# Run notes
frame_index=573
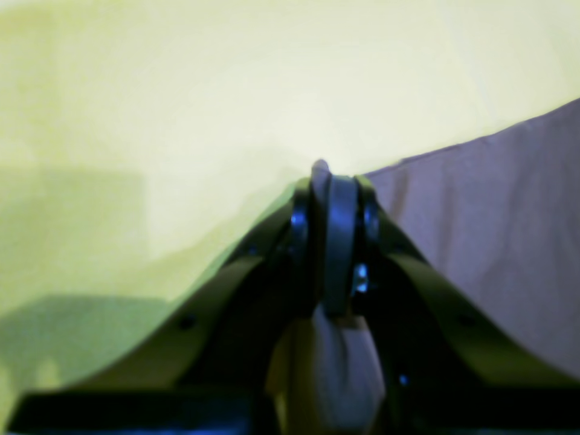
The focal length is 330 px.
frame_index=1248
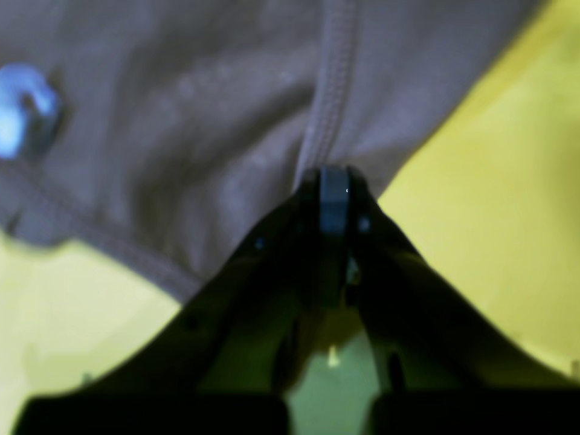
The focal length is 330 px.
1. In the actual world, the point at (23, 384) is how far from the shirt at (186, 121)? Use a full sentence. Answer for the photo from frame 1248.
Taking depth into account, the point at (23, 384) and the shirt at (186, 121) are 0.108 m apart.
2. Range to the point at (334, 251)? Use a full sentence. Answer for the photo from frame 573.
The z-distance from the camera to the point at (334, 251) is 0.094 m.
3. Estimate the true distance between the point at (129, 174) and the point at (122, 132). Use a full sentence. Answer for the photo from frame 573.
As the crow flies, the point at (129, 174) to the point at (122, 132) is 0.013 m.
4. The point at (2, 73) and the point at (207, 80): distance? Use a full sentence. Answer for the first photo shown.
From the point at (2, 73) to the point at (207, 80) it is 0.057 m.
